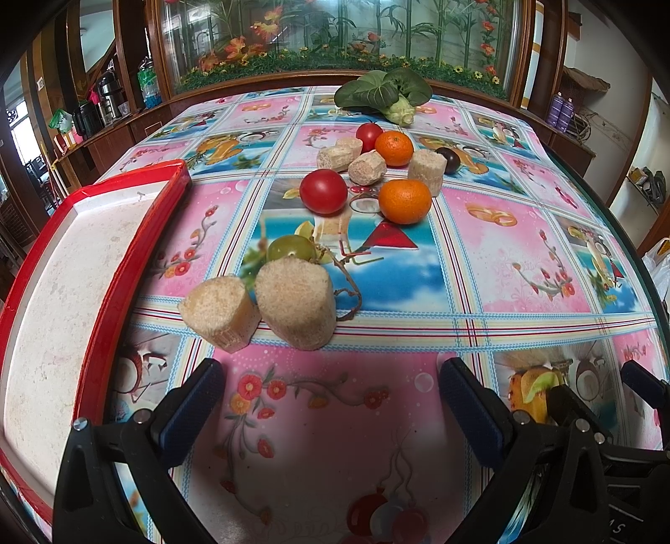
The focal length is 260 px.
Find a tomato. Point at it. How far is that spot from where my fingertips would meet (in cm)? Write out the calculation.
Where the fingertips would meet: pixel (330, 355), depth ≈ 13.1 cm
Tomato: pixel (323, 191), depth ≈ 15.5 cm
Forward = object depth - fingertip depth = 15.5 - 13.1 = 2.4 cm
Right of the fingertips ≈ -0.5 cm
Down from the fingertips ≈ -9.6 cm
Straight-line distance = sqrt(forward^2 + right^2 + down^2) = sqrt(2.4^2 + (-0.5)^2 + (-9.6)^2) = 9.9 cm
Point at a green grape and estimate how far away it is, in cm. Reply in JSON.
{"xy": [292, 247], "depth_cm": 12.4}
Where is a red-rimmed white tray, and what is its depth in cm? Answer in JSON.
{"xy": [138, 234], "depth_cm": 12.6}
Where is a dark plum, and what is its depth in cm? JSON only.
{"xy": [451, 160], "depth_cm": 19.8}
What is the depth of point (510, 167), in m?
0.250
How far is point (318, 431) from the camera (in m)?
0.095
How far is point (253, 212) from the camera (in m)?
0.178
